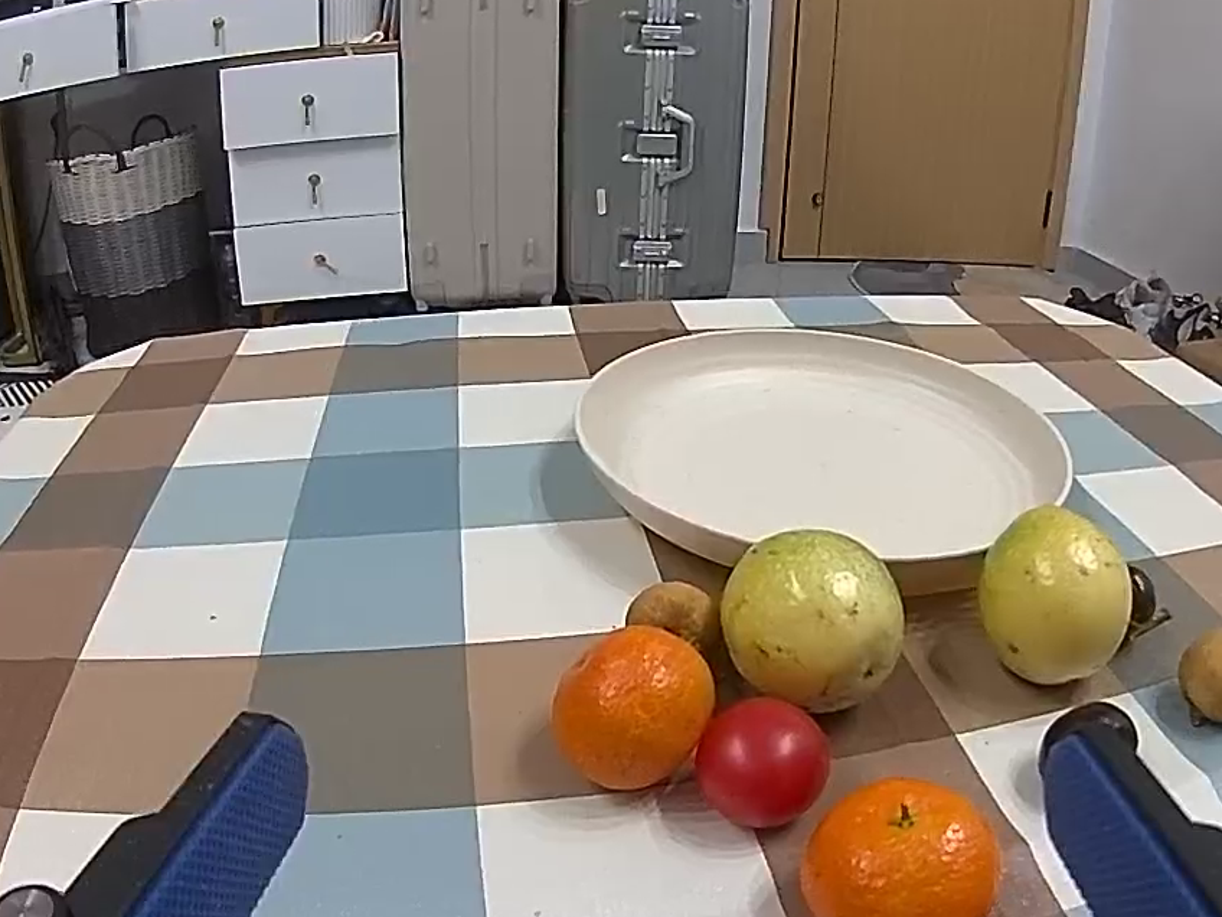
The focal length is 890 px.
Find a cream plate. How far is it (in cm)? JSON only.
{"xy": [725, 439], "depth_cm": 45.0}
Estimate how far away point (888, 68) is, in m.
2.49
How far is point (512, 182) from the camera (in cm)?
197.4
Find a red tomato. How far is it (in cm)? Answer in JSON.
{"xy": [765, 763], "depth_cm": 23.1}
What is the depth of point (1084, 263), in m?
2.81
